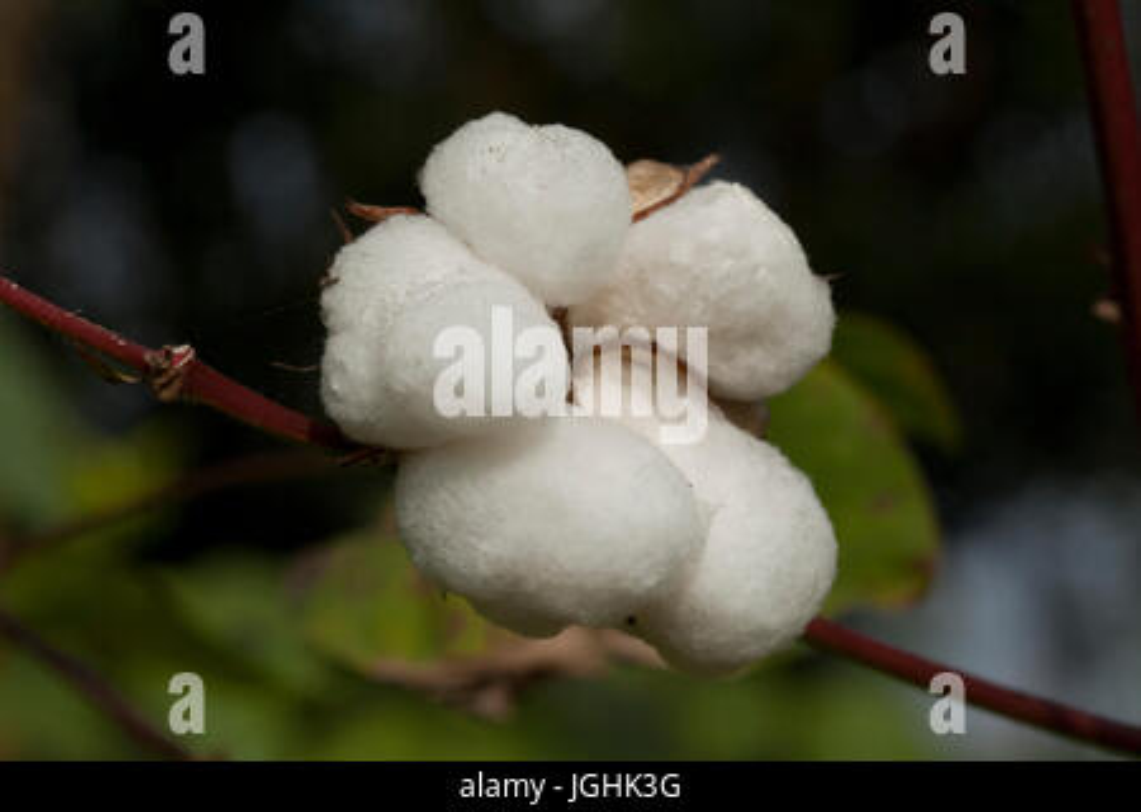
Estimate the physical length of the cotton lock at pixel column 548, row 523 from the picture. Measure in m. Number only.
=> 0.037
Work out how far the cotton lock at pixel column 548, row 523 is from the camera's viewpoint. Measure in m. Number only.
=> 0.266
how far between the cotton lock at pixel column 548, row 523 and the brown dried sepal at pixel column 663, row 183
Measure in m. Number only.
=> 0.053
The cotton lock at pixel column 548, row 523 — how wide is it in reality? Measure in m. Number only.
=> 0.026
